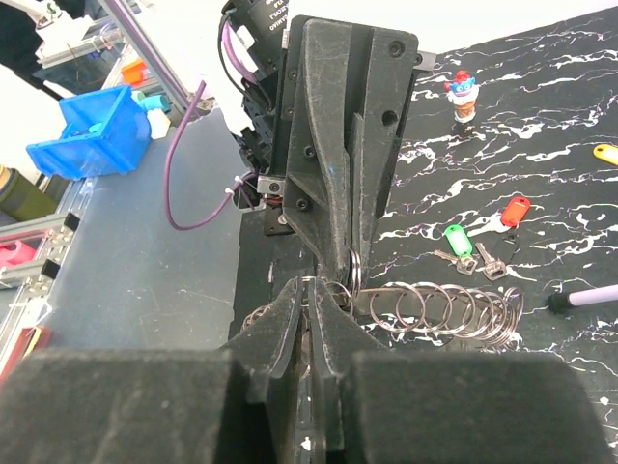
[request] Which direction in the image should the silver key at (494, 271) move to be in line with the gripper? Choose right or left.
1. right
2. left
[reply] 2
[request] Are the fingers to the left of the green key at (462, 246)?
1. No
2. Yes
[reply] 2
[request] Could you check whether the gripper is right or left of the red key at (518, 207) in this image?
1. left
2. right
[reply] 1
[request] Quick check: if the gripper pushes 0.5 meters straight ahead, do the fingertips go beyond the green key at (462, 246)?
1. No
2. Yes
[reply] 2
